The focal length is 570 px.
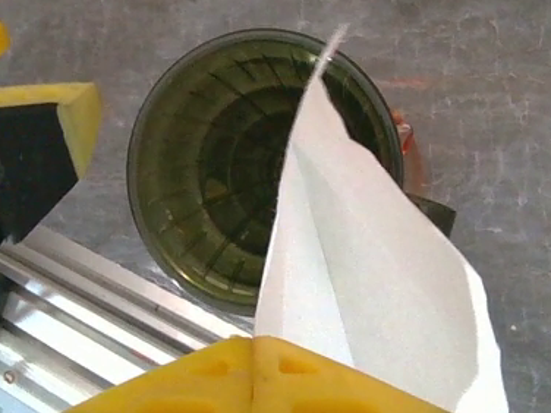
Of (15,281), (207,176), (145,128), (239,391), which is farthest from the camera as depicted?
(15,281)

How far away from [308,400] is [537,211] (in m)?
0.302

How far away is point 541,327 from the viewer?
0.338 metres

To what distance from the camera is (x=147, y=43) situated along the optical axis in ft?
1.321

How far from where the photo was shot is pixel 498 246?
13.49 inches

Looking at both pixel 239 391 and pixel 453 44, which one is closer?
pixel 239 391

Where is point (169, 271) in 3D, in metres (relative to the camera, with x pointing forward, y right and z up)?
(0.226, -0.042, -0.025)

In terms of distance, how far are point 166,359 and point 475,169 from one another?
0.791 feet

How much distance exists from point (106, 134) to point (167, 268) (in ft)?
0.723

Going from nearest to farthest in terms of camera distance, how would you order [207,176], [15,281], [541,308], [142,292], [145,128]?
[145,128]
[207,176]
[541,308]
[142,292]
[15,281]

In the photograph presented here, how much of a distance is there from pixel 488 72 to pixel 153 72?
0.738 feet

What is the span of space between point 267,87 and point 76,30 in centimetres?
24.7

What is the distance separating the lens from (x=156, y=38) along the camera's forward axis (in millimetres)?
401

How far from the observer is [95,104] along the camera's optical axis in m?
0.243

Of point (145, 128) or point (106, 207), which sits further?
point (106, 207)

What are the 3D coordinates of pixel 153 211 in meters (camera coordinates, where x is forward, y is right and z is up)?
(0.227, -0.049, -0.002)

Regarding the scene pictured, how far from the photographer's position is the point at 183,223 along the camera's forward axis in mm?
237

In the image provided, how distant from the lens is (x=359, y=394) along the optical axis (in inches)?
2.92

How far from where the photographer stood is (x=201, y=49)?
0.700 feet

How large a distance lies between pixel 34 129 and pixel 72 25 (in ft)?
0.821

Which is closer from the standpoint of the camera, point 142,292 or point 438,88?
point 438,88

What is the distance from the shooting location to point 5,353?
1.458 ft

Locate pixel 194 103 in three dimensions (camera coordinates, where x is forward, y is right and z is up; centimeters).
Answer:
(23.1, -3.3, 4.2)
